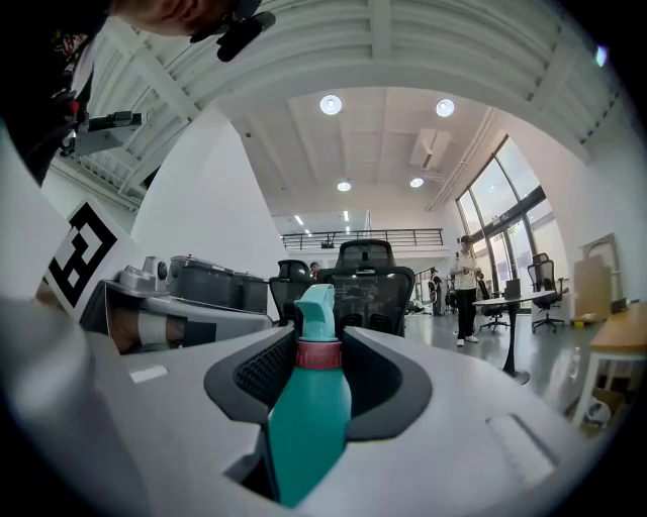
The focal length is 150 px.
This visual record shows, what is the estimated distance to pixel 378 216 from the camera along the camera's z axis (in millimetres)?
5908

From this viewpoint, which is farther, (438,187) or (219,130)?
(438,187)

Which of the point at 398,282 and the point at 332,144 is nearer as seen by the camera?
the point at 398,282

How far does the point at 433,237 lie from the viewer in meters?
5.283

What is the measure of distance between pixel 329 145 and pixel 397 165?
2.464 m

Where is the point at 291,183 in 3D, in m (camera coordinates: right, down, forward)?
(-1.304, -3.004, 5.921)

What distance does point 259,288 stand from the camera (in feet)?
6.593

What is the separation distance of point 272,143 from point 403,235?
19.111 ft

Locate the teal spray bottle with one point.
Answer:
(309, 405)

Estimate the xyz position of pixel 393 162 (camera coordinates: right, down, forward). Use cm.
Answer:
(242.7, -322.0, 450.0)

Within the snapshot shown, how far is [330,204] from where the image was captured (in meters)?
6.159

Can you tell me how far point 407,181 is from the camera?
16.791ft

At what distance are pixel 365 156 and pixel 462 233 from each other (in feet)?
14.010

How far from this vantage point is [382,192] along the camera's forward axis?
5695 millimetres

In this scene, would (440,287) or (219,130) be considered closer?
(219,130)

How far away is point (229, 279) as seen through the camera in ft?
4.530

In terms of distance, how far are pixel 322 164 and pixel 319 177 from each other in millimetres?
583

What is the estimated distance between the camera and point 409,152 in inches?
158.21
